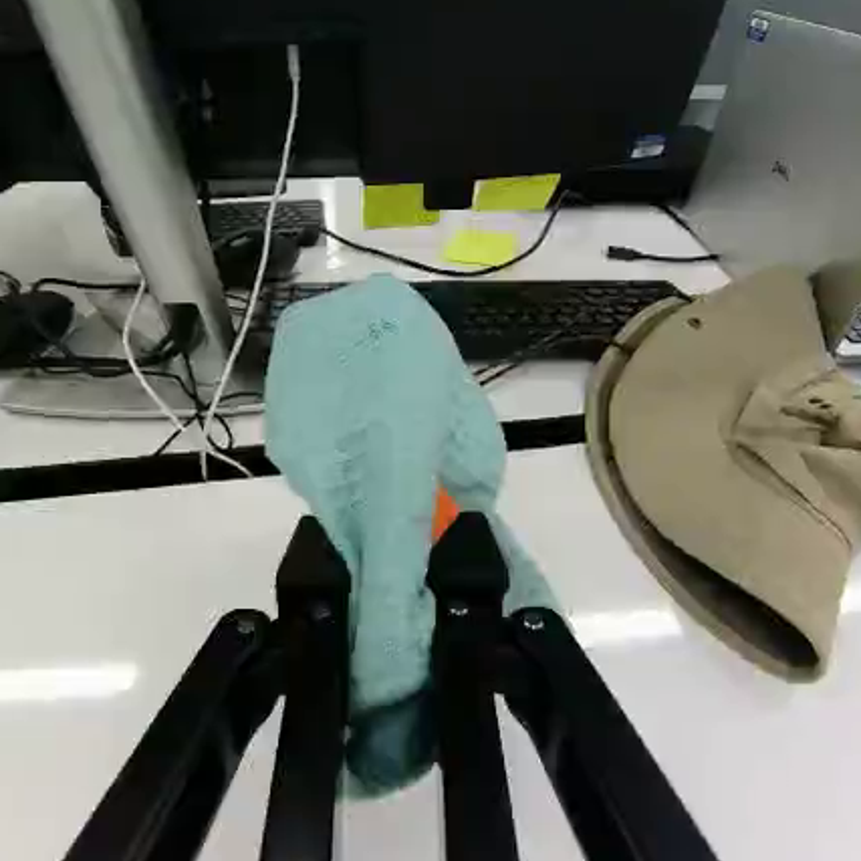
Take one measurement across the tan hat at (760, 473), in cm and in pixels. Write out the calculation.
Physical size ≈ 24.7 cm
Edge pixels: (650, 309), (840, 592)
Apparent size = √((840 - 650)² + (592 - 309)²) = 341 px
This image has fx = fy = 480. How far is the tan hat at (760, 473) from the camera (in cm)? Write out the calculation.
Distance from the camera = focal length · physical size / apparent size = 480 · 24.7 / 341 = 34.8 cm
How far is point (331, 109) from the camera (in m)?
0.34
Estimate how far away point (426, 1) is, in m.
0.30
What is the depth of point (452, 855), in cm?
7.8
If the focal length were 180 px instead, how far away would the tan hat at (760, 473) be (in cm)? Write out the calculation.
Distance from the camera = focal length · physical size / apparent size = 180 · 24.7 / 341 = 13.0 cm
